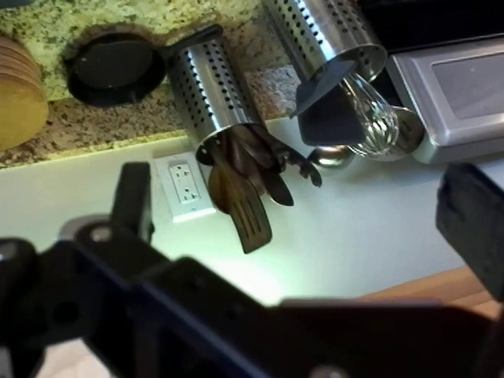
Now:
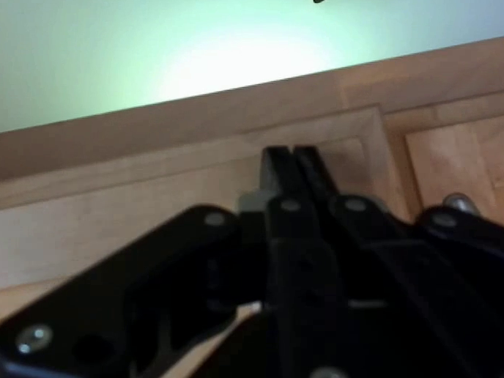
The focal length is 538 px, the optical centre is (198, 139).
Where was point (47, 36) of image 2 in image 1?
hidden
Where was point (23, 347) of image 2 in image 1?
on the gripper
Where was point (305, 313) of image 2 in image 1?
on the gripper
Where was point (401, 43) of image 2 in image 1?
[306, 279]
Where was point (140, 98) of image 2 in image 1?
hidden
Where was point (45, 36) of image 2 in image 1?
hidden
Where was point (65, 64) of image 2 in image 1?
hidden
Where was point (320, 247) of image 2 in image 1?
on the gripper
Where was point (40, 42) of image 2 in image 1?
hidden
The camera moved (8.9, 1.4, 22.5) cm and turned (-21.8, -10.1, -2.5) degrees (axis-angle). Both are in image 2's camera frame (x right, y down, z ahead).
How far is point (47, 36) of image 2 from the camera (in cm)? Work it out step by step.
Match in image 1: hidden, so can't triangulate
Estimated depth ~ 56.6 cm
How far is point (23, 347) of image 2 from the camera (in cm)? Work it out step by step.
Match in image 1: it moves with the camera, so can't triangulate
Estimated depth ~ 8.2 cm
